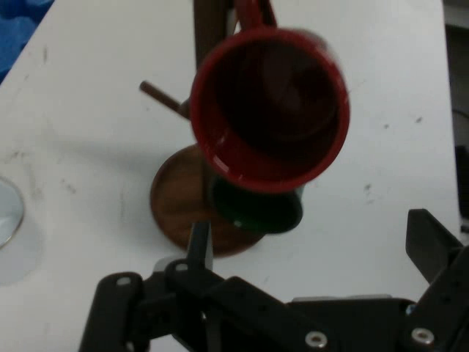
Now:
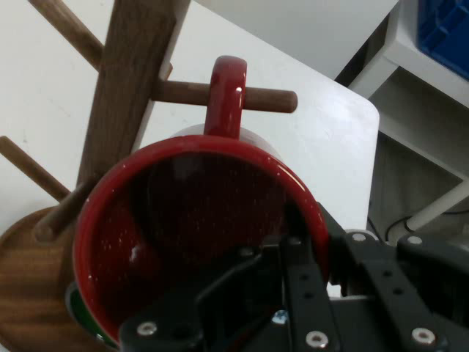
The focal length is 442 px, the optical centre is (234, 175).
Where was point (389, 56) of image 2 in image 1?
out of view
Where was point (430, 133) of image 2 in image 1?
out of view
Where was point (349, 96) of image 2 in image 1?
out of view
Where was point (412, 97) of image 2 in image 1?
out of view
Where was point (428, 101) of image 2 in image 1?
out of view
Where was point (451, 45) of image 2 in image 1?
out of view
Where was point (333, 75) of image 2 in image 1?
out of view
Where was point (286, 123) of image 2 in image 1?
[352, 35]
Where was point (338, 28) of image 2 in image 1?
out of view
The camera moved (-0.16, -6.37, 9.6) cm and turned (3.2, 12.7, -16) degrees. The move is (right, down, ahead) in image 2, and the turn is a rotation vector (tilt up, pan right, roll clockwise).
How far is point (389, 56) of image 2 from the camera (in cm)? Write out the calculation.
In image 1: out of view, so can't triangulate
Estimated depth ≈ 107.7 cm
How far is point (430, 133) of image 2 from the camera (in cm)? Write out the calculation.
In image 1: out of view, so can't triangulate
Estimated depth ≈ 132.6 cm
